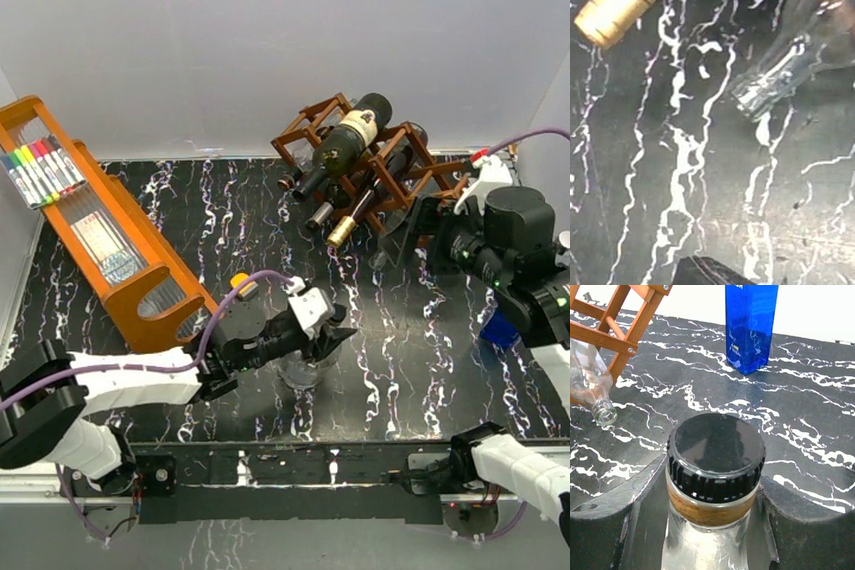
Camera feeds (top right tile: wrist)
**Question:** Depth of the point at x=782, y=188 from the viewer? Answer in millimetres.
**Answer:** approximately 461 mm

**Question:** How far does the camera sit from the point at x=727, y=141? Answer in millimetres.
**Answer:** approximately 475 mm

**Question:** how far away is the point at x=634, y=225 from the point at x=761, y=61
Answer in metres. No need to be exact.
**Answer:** approximately 0.15 m

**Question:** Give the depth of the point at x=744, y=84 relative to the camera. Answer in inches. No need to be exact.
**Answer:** approximately 16 in

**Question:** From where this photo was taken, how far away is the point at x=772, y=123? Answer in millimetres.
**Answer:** approximately 475 mm

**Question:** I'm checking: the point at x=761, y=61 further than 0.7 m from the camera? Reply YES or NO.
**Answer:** NO

